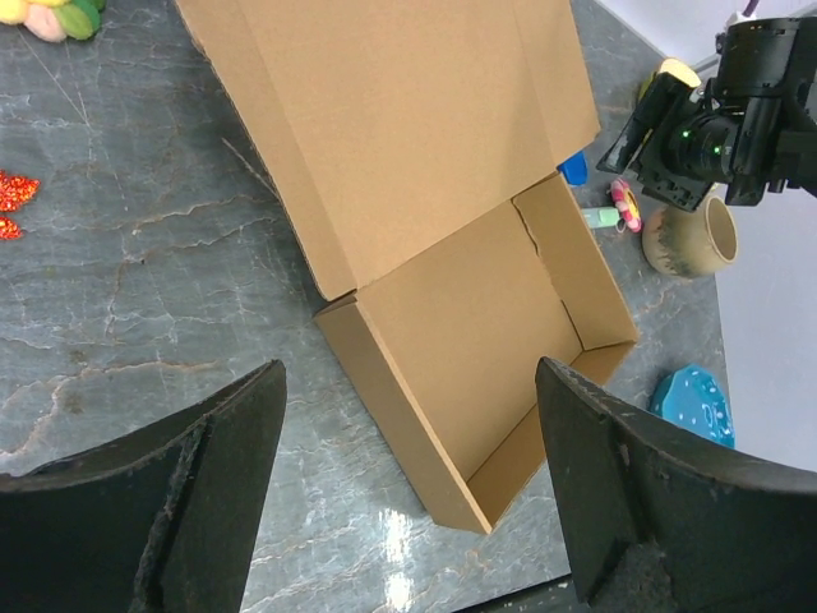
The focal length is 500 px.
forward gap from fingertips along the gripper's axis to the cardboard seen at column 406, row 121: 0.224 meters.
the cardboard seen at column 406, row 121 horizontal offset from tool tip: Left 0.004 meters.
